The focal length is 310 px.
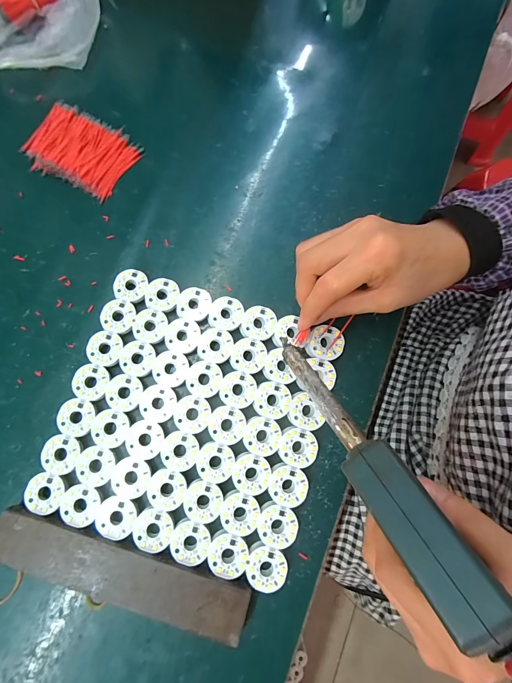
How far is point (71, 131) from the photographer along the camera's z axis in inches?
12.31

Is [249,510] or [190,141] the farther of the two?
[190,141]

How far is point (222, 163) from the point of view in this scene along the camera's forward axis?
31.9cm

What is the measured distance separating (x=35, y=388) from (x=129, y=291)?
0.389 feet

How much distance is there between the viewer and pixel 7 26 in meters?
0.34

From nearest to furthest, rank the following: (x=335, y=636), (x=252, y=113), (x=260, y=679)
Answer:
(x=260, y=679)
(x=252, y=113)
(x=335, y=636)

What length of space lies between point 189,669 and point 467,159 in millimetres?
1439

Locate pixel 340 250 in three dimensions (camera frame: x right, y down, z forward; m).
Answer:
(0.061, -0.065, 0.220)

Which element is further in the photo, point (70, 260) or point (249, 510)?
point (70, 260)

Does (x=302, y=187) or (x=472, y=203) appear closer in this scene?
(x=472, y=203)

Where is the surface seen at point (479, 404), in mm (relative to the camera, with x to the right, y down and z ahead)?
(159, 45, 218)

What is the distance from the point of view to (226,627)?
0.724 feet

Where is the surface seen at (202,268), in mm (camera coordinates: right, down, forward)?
(-51, -71, 297)

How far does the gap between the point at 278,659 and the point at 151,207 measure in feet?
1.33

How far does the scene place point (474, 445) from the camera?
0.740ft

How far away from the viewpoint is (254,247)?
300 millimetres

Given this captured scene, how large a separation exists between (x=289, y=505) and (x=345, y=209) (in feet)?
0.91

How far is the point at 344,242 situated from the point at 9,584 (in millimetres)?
363

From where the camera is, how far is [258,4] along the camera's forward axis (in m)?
0.36

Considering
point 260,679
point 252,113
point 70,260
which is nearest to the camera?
point 260,679

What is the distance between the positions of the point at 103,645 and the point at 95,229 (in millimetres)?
352

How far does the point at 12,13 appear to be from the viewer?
32.7cm

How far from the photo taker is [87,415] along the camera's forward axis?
25.9cm
